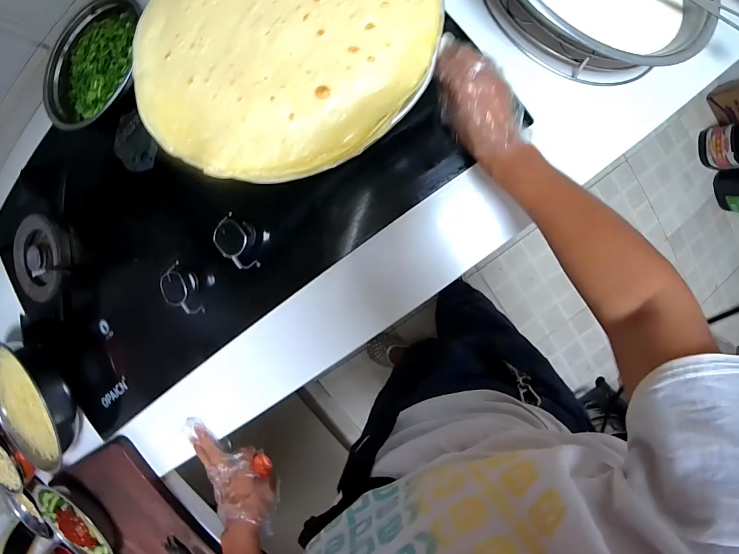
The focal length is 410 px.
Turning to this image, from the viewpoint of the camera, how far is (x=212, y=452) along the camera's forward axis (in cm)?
47.3

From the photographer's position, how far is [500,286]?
119.5cm

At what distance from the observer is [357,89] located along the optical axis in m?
0.304

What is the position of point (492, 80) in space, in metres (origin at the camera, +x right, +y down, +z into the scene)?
(0.110, -0.179, 0.330)

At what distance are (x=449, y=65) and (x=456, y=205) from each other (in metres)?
0.146

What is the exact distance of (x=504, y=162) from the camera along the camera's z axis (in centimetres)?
33.2

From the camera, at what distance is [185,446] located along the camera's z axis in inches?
20.12

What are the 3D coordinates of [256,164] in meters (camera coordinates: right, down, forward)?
(-0.095, -0.093, 0.324)

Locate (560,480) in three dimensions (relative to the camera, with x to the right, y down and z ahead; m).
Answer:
(0.091, 0.098, 0.164)

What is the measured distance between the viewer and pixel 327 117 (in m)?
0.310

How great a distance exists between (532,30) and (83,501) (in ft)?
3.250

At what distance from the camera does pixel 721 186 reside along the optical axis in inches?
43.57

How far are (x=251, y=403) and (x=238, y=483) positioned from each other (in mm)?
107

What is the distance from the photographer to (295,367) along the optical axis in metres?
0.464

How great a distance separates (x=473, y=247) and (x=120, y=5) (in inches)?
21.88

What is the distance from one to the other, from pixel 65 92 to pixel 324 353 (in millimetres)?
516

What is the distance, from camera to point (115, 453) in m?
0.507
